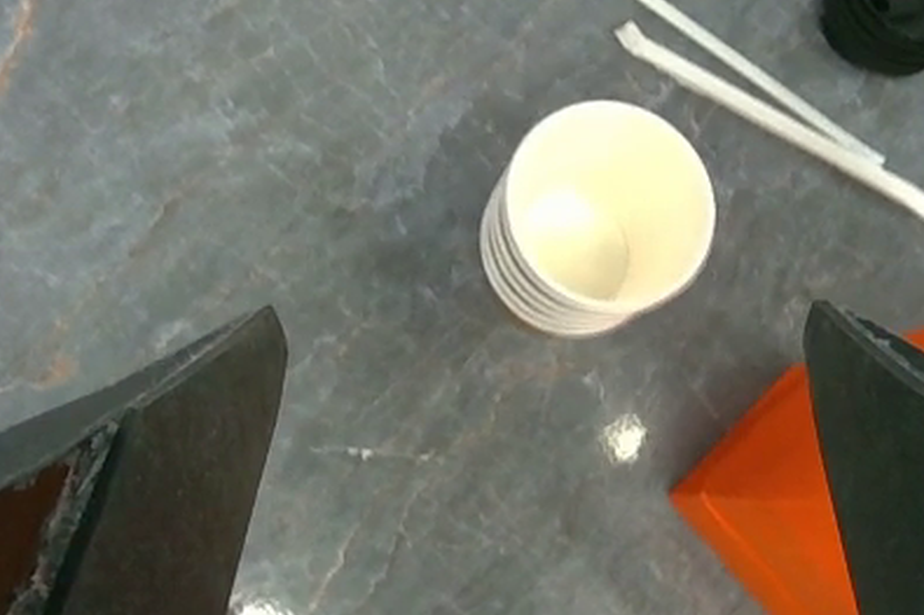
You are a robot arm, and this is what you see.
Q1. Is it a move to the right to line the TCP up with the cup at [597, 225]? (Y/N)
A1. Y

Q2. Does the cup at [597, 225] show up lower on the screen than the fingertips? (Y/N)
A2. N

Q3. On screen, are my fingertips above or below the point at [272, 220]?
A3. Below

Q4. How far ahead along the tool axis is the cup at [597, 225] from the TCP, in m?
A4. About 0.153 m

